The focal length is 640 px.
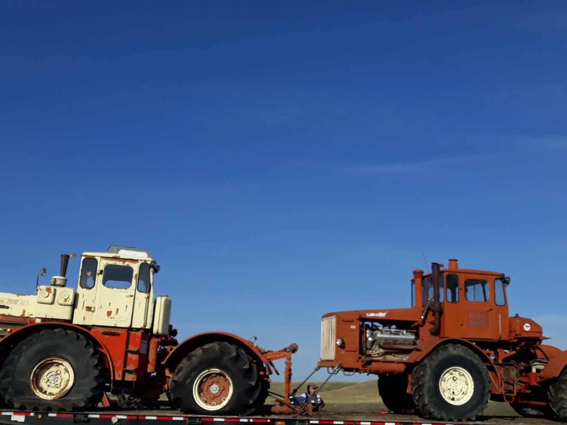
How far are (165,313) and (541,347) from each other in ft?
27.9

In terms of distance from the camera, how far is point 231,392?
12282 millimetres

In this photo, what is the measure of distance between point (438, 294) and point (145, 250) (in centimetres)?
638

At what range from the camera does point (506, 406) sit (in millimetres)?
18863

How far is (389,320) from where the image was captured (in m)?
14.1

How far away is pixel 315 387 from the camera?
13226 mm

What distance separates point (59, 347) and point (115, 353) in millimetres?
1046

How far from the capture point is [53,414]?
11.3 m

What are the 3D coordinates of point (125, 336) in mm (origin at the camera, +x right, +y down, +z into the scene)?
(-3101, 2436, 12621)

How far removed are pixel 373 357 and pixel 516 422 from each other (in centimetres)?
316

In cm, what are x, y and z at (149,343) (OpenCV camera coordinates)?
(-271, 266, 1302)

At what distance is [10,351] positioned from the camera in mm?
12335

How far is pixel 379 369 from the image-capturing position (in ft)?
43.4

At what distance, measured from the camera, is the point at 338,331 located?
45.1ft

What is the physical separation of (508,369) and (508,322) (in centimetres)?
104

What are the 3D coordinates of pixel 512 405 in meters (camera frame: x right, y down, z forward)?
(5.44, 4.58, 14.87)

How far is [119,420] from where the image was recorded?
11228 millimetres

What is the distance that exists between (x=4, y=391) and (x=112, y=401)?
8.81 feet
